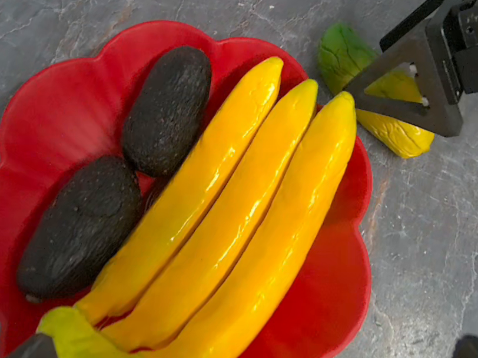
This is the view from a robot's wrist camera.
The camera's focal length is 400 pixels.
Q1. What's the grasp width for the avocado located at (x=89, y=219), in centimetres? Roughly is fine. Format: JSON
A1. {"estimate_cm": 5}

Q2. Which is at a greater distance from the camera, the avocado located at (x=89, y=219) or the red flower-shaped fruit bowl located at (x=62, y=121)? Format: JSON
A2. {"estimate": "red flower-shaped fruit bowl"}

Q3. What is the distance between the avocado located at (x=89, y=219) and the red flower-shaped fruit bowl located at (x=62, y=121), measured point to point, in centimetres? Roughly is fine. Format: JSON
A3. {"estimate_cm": 8}

